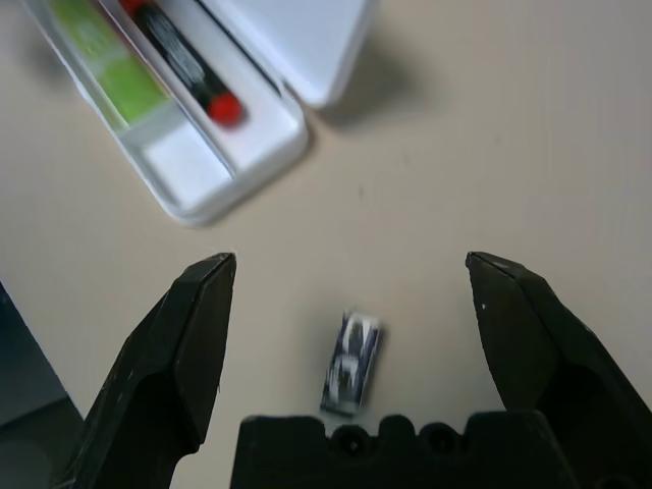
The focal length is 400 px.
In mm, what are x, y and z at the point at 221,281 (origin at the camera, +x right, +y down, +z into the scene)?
(-27, 10, 108)

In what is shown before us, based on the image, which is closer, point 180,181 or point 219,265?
point 219,265

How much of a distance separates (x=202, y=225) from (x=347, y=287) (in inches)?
3.12

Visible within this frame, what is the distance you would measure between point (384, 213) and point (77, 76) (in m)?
0.193

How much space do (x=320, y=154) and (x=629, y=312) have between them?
0.159 metres

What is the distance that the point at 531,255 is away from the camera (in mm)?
184

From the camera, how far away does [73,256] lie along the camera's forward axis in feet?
0.660

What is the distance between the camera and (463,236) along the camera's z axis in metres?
0.189

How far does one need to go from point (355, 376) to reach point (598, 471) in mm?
101

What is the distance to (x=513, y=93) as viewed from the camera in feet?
0.689

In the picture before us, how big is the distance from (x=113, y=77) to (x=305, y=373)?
18.9cm

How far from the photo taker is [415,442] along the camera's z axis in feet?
0.197

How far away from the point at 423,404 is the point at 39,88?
27.1cm

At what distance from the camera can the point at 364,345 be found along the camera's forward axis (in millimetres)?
171

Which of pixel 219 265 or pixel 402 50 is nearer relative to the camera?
pixel 219 265

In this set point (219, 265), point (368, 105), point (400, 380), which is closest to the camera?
point (219, 265)

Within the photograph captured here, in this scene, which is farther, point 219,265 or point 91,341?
point 91,341

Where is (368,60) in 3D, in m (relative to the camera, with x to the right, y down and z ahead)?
(0.027, -0.103, 0.224)

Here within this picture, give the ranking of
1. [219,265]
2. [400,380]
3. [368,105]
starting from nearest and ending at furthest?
[219,265] < [400,380] < [368,105]

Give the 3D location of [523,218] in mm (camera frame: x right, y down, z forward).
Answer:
(96, -12, 190)

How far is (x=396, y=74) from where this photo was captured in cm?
21.9

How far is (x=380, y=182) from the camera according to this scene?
0.201 meters

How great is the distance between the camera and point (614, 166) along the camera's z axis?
0.194 metres
